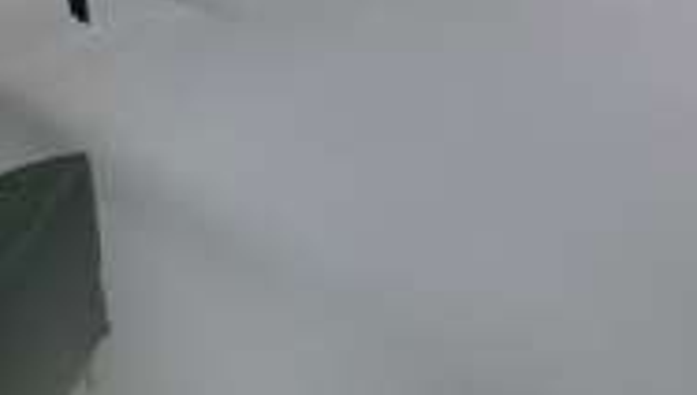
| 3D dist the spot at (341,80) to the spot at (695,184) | 136 millimeters |
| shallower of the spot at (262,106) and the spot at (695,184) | the spot at (695,184) |
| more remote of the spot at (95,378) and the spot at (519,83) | the spot at (519,83) |
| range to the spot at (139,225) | 272 millimeters |
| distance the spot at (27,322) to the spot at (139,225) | 199 millimeters |
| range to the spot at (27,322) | 77 millimeters |
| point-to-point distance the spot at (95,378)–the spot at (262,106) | 123 millimeters |
